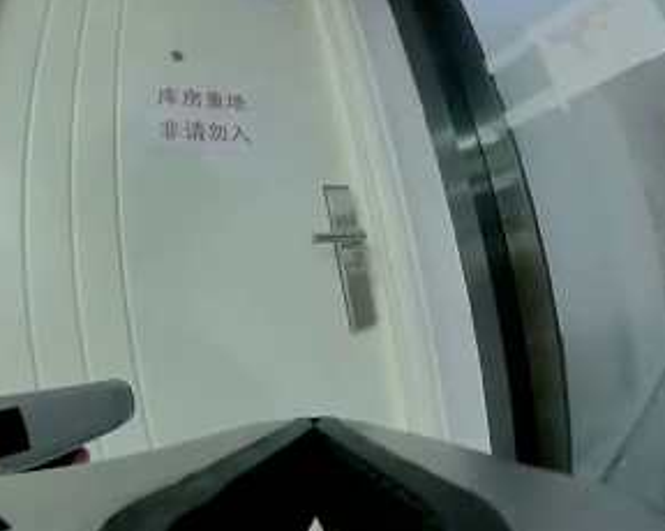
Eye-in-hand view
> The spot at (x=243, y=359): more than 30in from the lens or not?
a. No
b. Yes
a
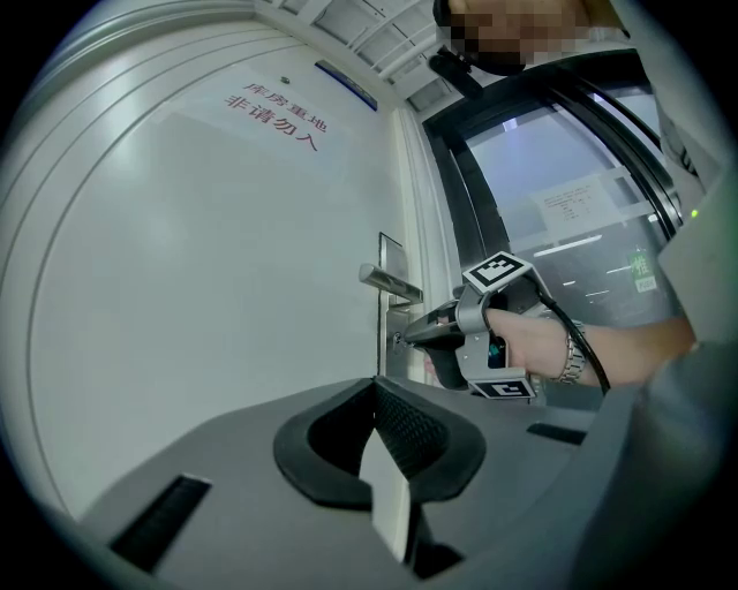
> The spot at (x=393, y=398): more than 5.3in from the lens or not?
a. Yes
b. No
b
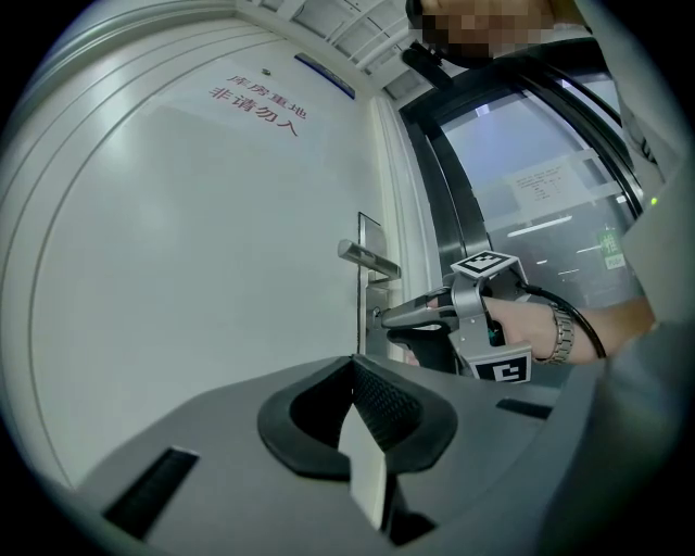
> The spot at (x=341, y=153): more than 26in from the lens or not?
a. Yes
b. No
b
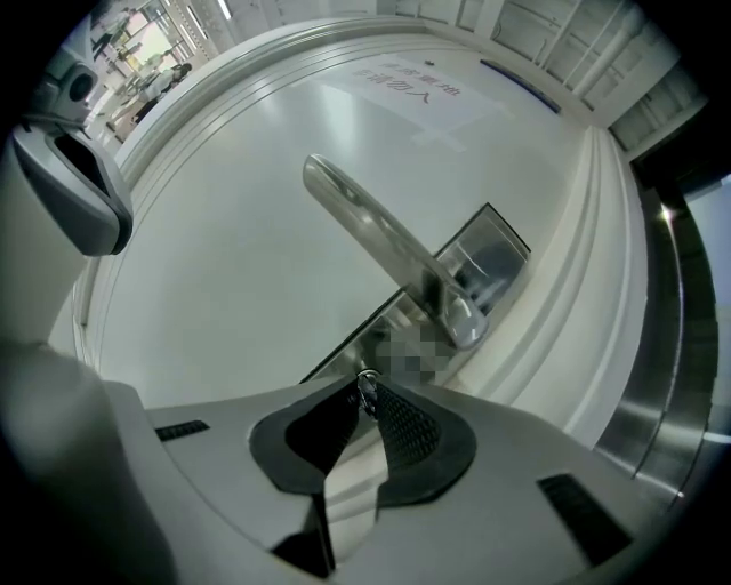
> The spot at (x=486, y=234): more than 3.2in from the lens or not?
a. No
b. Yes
b
